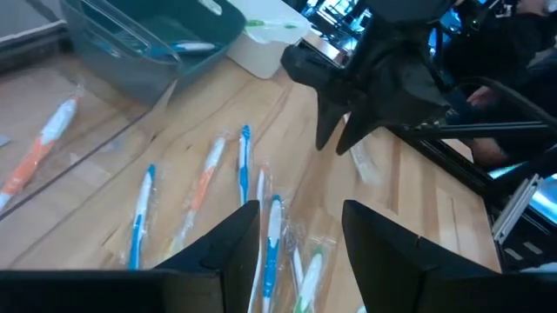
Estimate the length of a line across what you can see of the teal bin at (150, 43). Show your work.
Physical size ≈ 17.2 cm
Edges: (77, 52), (225, 52)
Size in pixels = 225 - 77 = 148 px
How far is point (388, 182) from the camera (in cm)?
48.4
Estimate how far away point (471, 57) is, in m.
1.698
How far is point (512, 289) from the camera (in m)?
0.039
